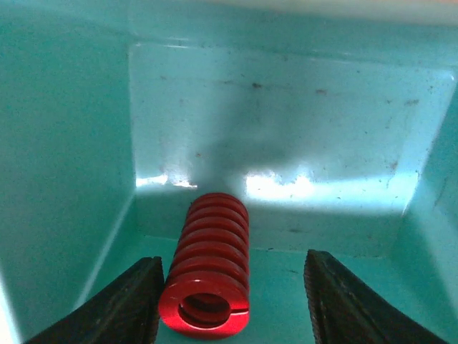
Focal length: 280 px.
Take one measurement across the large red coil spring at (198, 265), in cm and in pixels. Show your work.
Real span ≈ 2.5 cm
Edge pixels: (171, 265), (247, 265)
Span in pixels = 247 - 171 = 76 px
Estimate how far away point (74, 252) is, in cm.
8.8
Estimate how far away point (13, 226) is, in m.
0.06
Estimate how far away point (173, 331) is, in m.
0.09
